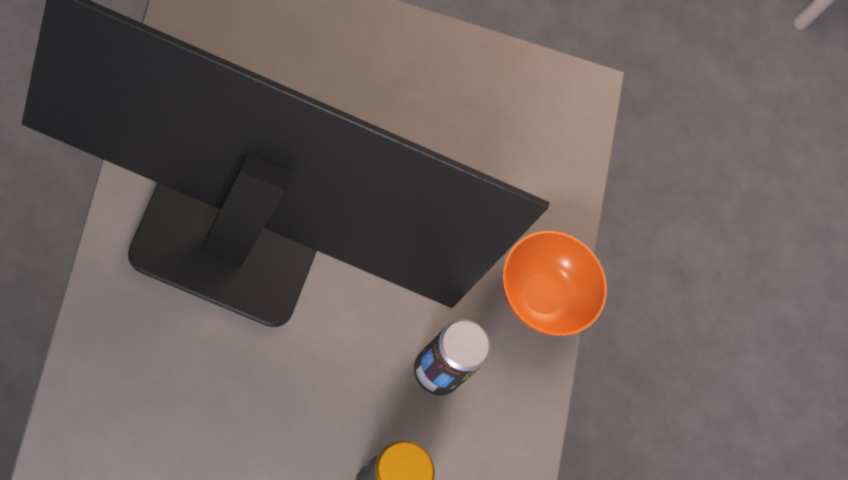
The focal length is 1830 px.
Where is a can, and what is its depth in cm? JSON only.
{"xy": [452, 357], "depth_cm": 221.7}
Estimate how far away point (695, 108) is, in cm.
356.3
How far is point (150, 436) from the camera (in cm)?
220.4
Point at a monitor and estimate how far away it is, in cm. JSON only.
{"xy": [260, 172], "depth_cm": 205.6}
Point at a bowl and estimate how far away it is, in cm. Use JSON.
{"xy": [554, 283], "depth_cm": 242.3}
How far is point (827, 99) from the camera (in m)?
3.66
